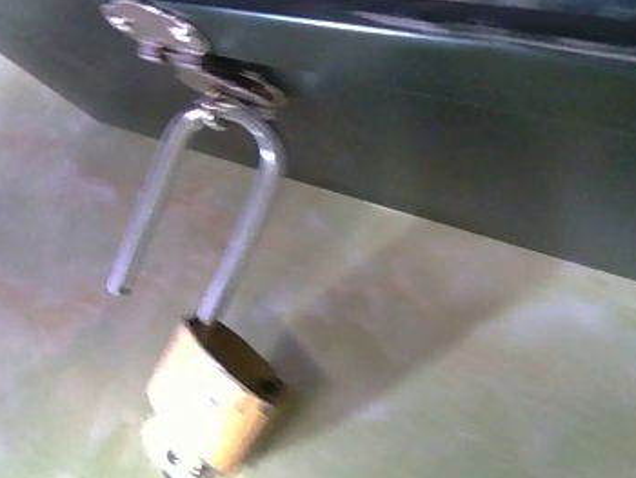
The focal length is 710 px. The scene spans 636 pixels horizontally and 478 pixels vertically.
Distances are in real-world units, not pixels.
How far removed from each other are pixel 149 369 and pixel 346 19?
0.134m

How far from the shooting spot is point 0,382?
0.226 metres

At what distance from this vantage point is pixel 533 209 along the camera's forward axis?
13.2 cm

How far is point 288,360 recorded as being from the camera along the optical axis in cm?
17.9

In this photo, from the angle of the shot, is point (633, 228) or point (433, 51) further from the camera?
point (633, 228)

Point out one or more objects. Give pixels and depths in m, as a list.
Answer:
- hasp (182, 39): 0.121 m
- key (178, 466): 0.180 m

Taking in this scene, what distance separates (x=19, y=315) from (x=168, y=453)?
83mm

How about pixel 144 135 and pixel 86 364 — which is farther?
pixel 144 135

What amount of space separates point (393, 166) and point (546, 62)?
0.068 m

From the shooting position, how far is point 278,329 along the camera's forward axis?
184 mm

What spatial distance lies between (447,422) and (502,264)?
38mm

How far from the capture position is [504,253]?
16.2 cm

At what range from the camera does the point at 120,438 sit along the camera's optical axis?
0.195 meters

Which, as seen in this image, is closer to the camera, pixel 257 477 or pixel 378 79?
pixel 378 79

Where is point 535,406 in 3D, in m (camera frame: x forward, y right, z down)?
(0.146, 0.046, 0.035)

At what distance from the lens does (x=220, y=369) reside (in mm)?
159

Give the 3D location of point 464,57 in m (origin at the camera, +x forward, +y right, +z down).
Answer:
(0.087, 0.018, -0.022)

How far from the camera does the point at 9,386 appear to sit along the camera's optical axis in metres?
0.223
